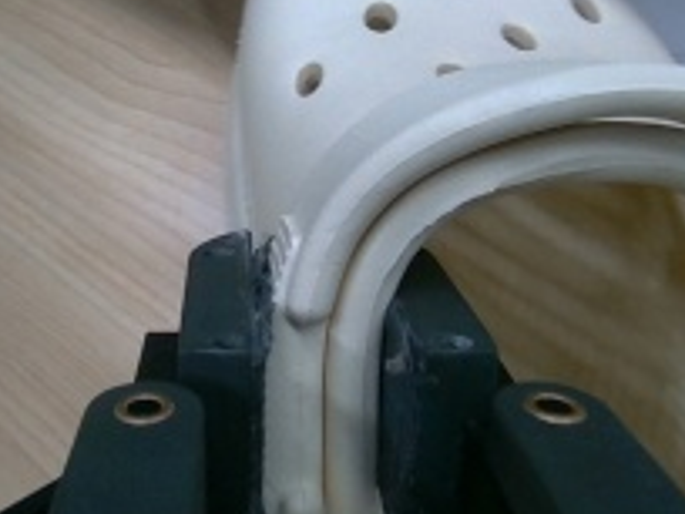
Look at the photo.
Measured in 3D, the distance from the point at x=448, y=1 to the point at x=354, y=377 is 8 cm.
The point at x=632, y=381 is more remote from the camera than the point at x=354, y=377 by 8 cm.
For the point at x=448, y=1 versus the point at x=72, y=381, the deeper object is the point at x=72, y=381.
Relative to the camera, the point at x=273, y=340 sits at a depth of 9 cm.
